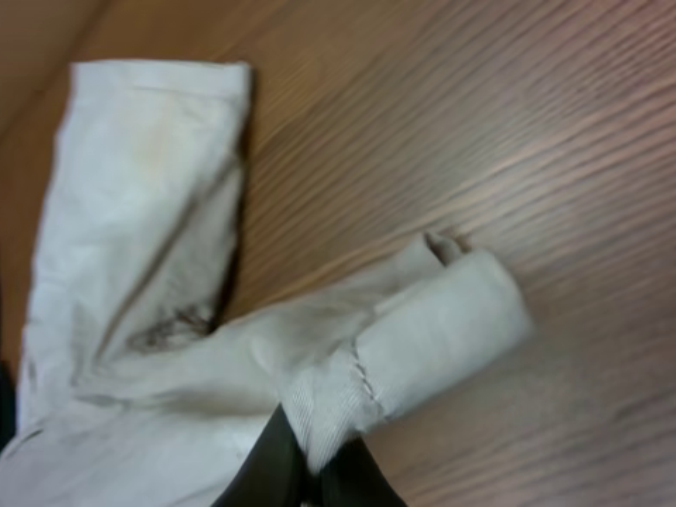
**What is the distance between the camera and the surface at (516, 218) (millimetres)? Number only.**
307

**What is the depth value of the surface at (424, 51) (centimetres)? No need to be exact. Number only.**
33

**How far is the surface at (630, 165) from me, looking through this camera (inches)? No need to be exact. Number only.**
11

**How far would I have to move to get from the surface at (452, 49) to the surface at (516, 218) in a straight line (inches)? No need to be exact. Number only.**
5

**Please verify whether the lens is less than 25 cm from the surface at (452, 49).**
No.

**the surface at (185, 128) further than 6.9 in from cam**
Yes.

